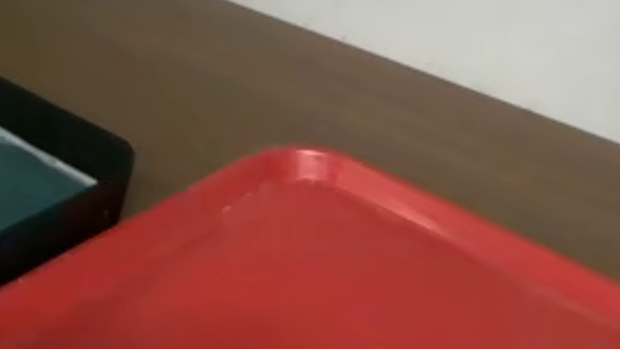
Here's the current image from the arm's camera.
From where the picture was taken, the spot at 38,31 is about 61.0 cm away.
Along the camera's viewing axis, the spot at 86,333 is 33.7 cm out.
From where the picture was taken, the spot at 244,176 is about 45.1 cm away.
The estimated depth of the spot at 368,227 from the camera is 44.3 cm.
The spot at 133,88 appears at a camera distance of 55.5 cm.
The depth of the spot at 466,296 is 40.2 cm.
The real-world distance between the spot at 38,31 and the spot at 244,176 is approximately 26.9 cm.
